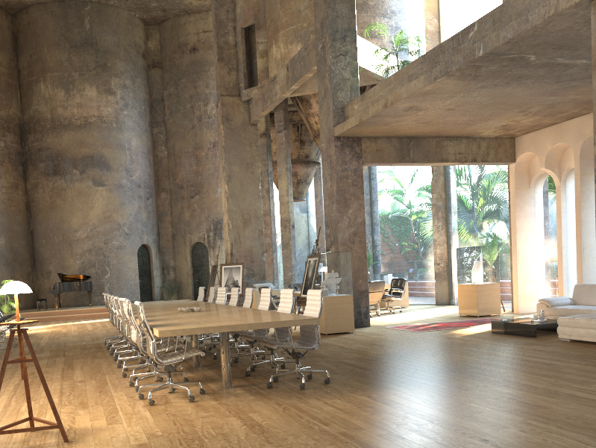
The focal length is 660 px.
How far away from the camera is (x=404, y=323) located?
1372cm

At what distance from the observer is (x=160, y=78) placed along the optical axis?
28.0 metres

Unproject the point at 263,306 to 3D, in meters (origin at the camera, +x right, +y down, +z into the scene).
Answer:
(-0.47, 1.12, 8.86)

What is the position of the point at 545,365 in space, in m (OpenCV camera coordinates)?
(2.83, 1.61, 7.45)

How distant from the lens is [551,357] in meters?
8.05

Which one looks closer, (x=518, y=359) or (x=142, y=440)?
(x=142, y=440)

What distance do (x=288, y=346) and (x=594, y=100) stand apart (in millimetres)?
4117

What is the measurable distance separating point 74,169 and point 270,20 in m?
10.4

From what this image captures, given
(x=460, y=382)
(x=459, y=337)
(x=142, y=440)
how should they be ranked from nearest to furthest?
(x=142, y=440)
(x=460, y=382)
(x=459, y=337)

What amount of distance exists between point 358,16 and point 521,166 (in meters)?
5.50

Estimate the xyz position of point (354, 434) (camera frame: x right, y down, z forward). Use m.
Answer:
(0.43, 1.56, 4.72)

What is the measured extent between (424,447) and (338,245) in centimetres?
911

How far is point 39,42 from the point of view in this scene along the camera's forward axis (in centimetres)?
2513

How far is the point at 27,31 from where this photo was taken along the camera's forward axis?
25.4 metres

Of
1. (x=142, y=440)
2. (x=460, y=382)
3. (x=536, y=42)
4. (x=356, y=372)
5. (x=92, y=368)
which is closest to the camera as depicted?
(x=142, y=440)

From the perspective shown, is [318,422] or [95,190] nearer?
[318,422]

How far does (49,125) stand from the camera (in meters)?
24.9

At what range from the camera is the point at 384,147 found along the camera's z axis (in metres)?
13.8

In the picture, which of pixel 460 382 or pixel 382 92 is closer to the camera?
pixel 460 382

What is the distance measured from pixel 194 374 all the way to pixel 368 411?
324 centimetres

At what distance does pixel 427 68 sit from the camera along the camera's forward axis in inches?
417

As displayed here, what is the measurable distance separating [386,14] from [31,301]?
16.8m

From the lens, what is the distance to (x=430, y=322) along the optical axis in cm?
1358
